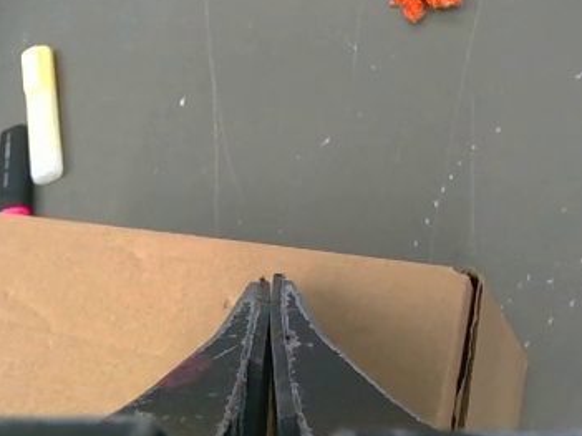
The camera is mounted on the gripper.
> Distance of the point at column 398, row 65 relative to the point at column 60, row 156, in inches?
9.5 in
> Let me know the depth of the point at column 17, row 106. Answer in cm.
50.0 cm
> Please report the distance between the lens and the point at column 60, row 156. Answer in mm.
454 mm
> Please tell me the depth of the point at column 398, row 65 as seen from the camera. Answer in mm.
388 mm
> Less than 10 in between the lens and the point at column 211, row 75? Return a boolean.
False
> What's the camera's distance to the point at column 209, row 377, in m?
0.091 m
